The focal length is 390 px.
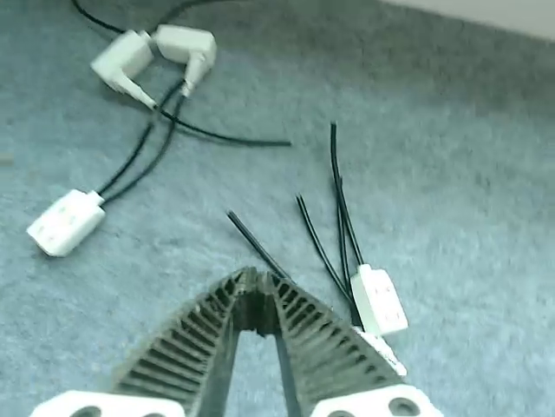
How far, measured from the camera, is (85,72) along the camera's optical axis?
0.37m

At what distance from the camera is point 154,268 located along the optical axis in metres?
0.33

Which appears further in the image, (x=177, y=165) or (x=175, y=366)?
(x=177, y=165)

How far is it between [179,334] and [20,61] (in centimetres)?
39.1

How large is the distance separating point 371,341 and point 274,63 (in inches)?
10.75

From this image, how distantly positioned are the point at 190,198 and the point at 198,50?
0.13 m

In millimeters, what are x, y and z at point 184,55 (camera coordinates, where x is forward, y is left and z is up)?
(359, 95, 140)

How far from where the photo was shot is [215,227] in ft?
1.11

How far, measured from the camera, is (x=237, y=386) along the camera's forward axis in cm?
30.7

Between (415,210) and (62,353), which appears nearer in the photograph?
(62,353)

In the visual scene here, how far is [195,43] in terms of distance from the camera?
354 millimetres

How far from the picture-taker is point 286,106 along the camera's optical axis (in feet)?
1.24

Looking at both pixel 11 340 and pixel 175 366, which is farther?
pixel 11 340

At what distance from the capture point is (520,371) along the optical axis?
12.99 inches

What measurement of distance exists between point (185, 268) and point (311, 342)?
0.827 feet

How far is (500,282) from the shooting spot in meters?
0.35

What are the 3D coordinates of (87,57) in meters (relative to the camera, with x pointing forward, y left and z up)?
(0.373, 0.191, 0.144)

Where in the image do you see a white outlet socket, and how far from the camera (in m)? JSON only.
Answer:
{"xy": [378, 300], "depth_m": 0.309}
